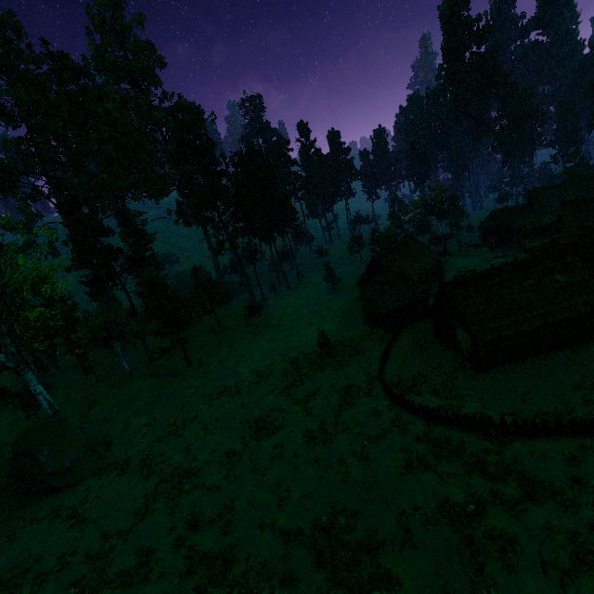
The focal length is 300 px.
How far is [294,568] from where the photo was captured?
1520 cm

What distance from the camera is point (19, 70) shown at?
46.2 meters

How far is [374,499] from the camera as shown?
670 inches

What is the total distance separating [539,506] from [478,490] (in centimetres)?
237

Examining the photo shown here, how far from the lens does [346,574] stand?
1432 centimetres

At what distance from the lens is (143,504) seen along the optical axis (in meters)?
21.9

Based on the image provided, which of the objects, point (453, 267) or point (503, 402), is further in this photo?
point (453, 267)

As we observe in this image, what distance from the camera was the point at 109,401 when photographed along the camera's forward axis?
119ft

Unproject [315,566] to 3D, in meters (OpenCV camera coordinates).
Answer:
(0.91, 13.62, 15.00)

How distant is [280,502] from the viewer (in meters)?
18.9

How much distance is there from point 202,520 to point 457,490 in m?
15.5

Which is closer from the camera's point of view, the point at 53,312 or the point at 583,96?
the point at 53,312

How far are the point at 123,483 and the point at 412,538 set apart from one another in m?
22.8

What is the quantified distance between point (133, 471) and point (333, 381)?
775 inches

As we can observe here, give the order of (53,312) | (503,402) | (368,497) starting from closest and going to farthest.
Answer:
(368,497), (503,402), (53,312)

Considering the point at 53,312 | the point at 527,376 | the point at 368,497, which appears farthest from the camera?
the point at 53,312

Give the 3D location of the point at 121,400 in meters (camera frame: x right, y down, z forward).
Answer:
(-21.47, 12.63, 36.25)

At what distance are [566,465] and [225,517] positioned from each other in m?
19.3

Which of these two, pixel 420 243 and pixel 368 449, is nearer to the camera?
pixel 368 449

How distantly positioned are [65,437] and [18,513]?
6066 millimetres

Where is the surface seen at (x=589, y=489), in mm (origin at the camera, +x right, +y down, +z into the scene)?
(13071, 8597, 13258)

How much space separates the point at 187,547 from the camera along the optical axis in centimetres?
1783

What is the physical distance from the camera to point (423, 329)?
36.0 metres
